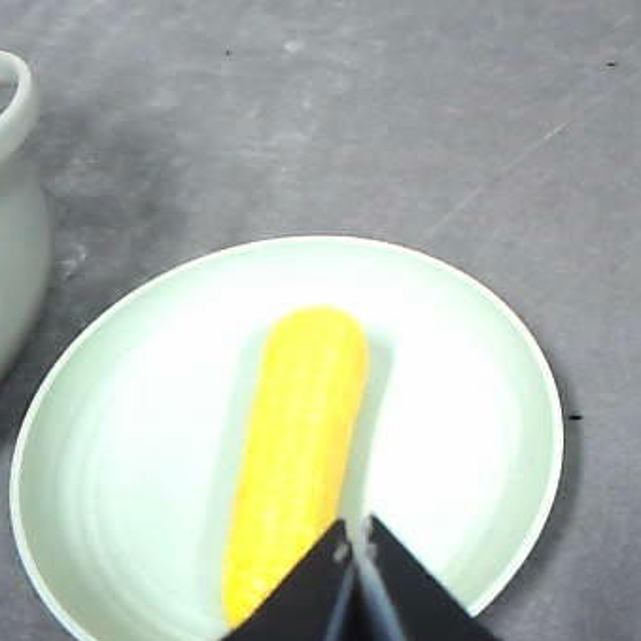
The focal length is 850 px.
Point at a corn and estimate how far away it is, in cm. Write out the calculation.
Pixel: (314, 354)
Opposite edges: (243, 458), (343, 479)
Size in pixels = √((343 − 243)² + (479 − 458)²) = 102 px
Physical size ≈ 3.7 cm
Depth = focal length × physical size ÷ size in pixels = 850 × 3.7 ÷ 102 = 30.8 cm
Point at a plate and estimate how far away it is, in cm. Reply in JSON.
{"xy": [135, 426], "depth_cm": 34.4}
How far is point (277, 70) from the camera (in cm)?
50.8
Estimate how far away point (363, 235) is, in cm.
41.2
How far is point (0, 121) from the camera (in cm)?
27.8
